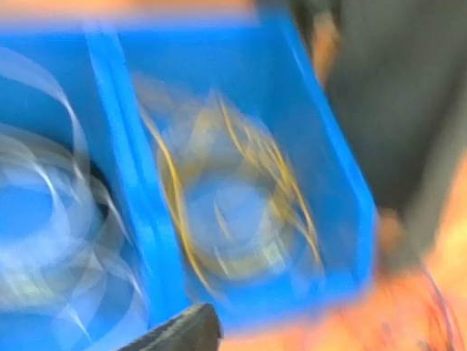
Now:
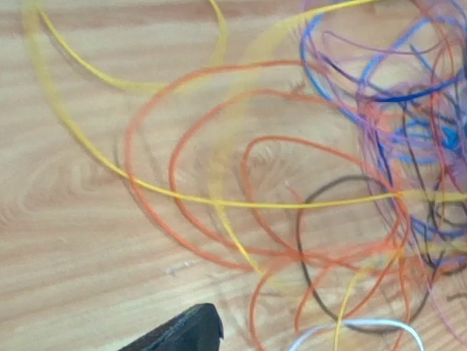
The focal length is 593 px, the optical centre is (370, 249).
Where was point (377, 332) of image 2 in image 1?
out of view
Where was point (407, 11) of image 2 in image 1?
[375, 301]
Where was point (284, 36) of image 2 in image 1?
out of view
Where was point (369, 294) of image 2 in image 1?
out of view
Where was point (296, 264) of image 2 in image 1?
out of view
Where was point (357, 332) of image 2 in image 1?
out of view
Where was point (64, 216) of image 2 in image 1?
out of view
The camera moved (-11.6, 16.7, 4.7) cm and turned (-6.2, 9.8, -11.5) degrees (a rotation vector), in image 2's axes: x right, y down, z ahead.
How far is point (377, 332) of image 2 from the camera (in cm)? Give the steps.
Match in image 1: out of view, so can't triangulate
Depth by eye ≈ 34.8 cm
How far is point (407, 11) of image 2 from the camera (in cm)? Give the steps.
Match in image 1: (375, 301)
Lens distortion: small
With the camera's turn undone = (375, 301) rotated by (6.2, -9.8, 11.5) degrees = (269, 227)
Parallax in y = 227 − 11 = 216 px
Pixels from centre = 227 − 249 = -22 px
Depth = (focal length × move down − pixels from centre × move ahead) / parallax = (593 × 16.7 − (-22) × 4.7) / 216 = (9903.1 − (-103.4)) / 216 = 10006.5 / 216 = 46.3 cm
